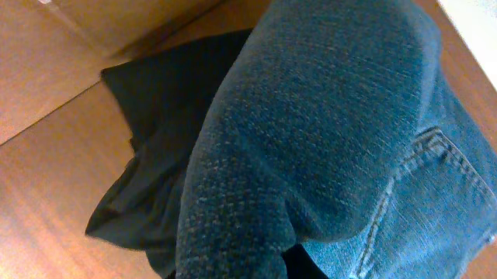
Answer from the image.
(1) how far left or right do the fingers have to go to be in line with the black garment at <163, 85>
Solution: Left 9.5 centimeters.
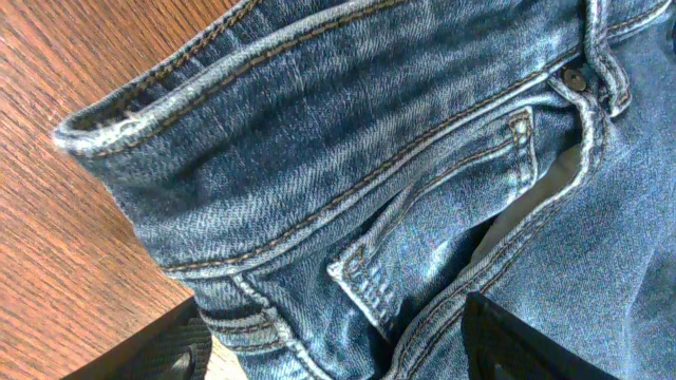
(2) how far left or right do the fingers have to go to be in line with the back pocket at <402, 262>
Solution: Right 1.9 centimeters.
